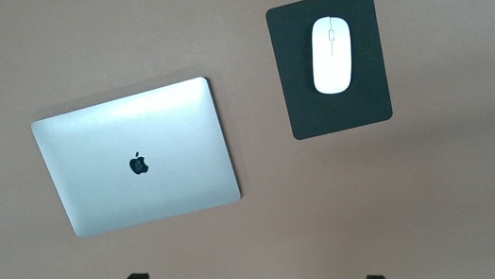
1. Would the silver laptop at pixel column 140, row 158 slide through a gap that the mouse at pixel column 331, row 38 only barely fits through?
no
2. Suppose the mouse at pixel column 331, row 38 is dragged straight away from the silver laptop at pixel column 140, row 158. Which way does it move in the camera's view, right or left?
right
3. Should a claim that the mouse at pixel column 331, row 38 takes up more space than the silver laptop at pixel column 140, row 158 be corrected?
yes
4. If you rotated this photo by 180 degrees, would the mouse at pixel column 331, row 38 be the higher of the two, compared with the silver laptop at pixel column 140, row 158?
no
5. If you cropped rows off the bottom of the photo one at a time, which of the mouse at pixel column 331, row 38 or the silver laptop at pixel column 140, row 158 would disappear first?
the silver laptop
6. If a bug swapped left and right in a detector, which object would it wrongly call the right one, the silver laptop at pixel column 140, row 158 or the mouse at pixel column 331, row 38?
the silver laptop
